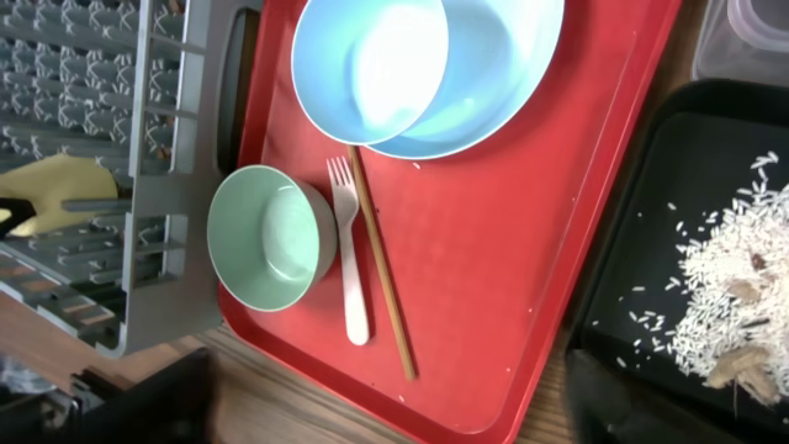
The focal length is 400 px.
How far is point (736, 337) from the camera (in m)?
0.233
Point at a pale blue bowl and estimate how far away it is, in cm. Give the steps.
Location: (371, 43)
Opposite edges: (292, 72), (443, 72)
Size in pixels = 443 - 292 = 151 px
Actual size ≈ 11.0 cm
Depth = focal length × actual size / size in pixels = 400 × 11.0 / 151 = 29.1 cm
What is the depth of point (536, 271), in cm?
28.1
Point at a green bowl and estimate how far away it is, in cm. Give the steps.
Location: (273, 230)
Opposite edges: (238, 298), (296, 181)
Size in pixels = √((296 - 238)² + (298 - 181)²) = 131 px
Actual size ≈ 11.3 cm
Depth = focal length × actual size / size in pixels = 400 × 11.3 / 131 = 34.5 cm
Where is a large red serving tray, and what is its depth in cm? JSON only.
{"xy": [488, 215], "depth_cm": 29.2}
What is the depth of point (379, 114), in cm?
31.6
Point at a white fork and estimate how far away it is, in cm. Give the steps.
Location: (343, 186)
Opposite edges: (340, 158), (361, 345)
Size in pixels = √((361 - 340)² + (345 - 158)²) = 188 px
Actual size ≈ 15.9 cm
Depth = focal length × actual size / size in pixels = 400 × 15.9 / 188 = 33.8 cm
